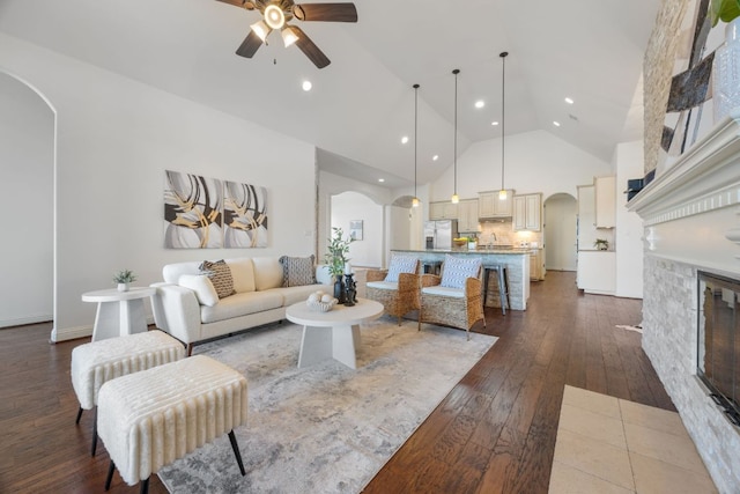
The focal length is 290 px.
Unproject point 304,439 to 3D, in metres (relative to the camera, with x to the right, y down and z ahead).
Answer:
(-0.36, 1.05, 1.58)

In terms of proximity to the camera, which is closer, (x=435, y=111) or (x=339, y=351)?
(x=339, y=351)

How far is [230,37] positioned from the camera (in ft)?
11.4

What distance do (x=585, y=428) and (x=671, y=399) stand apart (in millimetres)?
869

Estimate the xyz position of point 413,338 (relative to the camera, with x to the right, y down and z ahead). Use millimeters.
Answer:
(482, 1015, 3188)

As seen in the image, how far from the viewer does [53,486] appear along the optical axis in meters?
1.28

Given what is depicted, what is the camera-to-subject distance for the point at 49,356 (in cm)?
267

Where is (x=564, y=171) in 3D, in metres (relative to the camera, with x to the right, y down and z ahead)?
(4.93, -1.90, 7.26)

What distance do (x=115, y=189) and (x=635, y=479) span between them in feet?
16.5

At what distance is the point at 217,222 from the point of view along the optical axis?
169 inches

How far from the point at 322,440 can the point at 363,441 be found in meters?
0.23

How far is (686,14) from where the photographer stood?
5.73 feet

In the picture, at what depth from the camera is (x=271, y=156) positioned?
4980 mm

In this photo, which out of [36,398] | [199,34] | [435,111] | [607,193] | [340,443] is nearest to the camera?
[340,443]

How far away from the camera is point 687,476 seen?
1338 mm

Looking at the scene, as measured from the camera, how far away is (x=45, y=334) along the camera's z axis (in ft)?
10.6

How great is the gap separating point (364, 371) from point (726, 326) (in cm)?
210

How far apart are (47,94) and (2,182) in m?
1.38

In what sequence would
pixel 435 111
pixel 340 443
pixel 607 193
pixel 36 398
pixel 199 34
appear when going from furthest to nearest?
pixel 435 111, pixel 607 193, pixel 199 34, pixel 36 398, pixel 340 443

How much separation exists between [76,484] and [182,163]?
12.0 ft

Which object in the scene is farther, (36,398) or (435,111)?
(435,111)

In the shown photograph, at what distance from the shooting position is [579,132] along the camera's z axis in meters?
5.78
